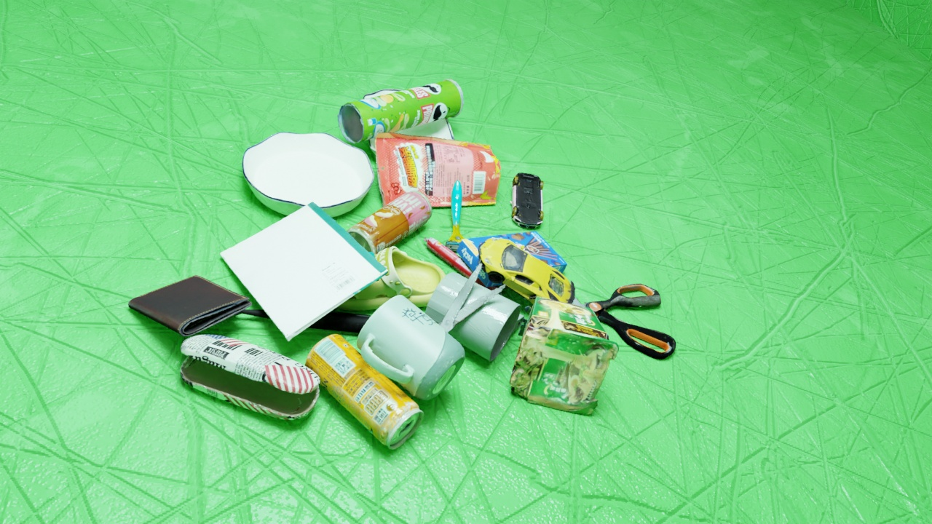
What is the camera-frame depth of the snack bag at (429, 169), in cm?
111.7
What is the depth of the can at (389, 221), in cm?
100.5
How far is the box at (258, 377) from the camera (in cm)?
75.1
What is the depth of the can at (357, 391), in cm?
77.0
